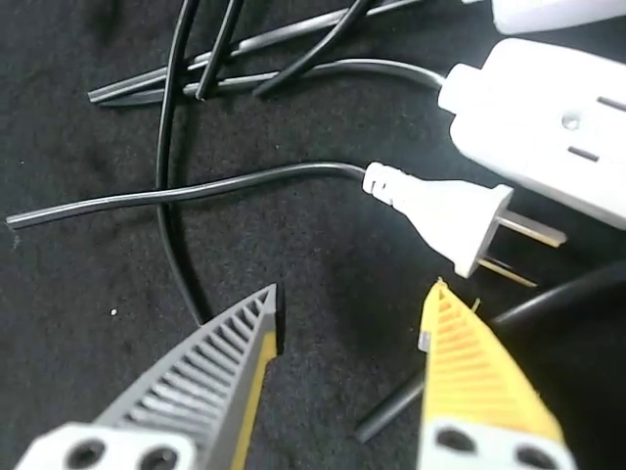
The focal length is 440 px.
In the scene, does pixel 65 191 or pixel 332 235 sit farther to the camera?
pixel 65 191

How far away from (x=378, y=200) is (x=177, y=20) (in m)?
0.10

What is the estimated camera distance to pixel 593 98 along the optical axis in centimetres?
9.9

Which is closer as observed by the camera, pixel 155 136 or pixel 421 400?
pixel 421 400

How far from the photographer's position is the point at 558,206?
118mm

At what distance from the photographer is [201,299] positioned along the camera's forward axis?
0.15 meters

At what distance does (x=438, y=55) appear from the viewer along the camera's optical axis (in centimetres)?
13.0

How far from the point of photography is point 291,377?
0.14 metres

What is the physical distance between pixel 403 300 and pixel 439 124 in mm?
52

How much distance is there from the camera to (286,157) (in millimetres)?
146

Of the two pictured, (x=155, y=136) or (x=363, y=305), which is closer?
(x=363, y=305)

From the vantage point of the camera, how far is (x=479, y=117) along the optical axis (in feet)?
0.35

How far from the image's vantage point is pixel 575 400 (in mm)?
115

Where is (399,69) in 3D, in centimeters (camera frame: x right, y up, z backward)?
(2.9, 4.8, -13.2)

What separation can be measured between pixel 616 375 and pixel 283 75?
126 millimetres

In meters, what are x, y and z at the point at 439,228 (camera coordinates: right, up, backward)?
(0.035, 0.000, -0.115)

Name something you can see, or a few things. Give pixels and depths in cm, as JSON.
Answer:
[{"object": "white two-prong plug", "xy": [450, 210], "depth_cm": 11.4}, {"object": "white socket", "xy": [548, 128], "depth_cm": 10.2}]

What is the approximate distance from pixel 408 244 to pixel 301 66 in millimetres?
65
